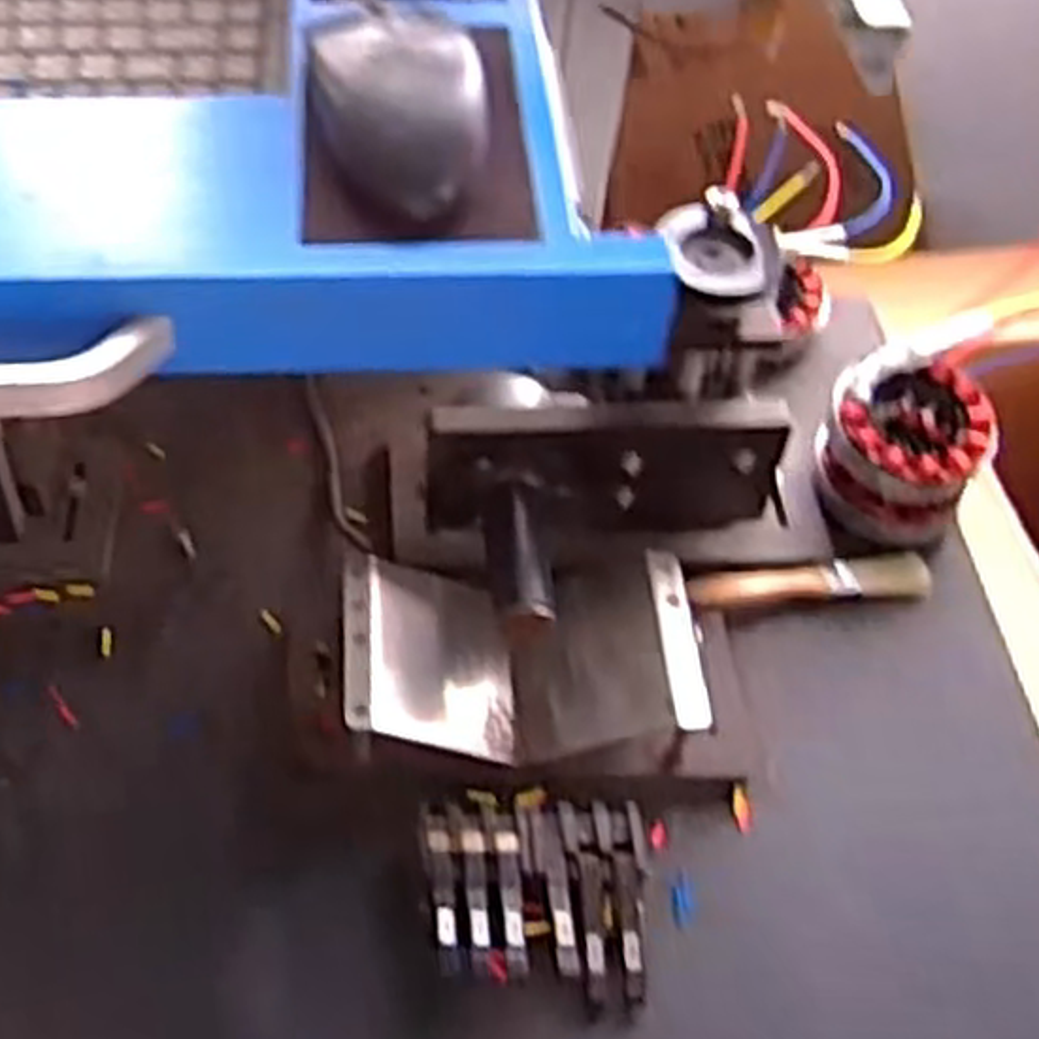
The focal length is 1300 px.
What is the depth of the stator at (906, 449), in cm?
77.5
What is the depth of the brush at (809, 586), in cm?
75.7
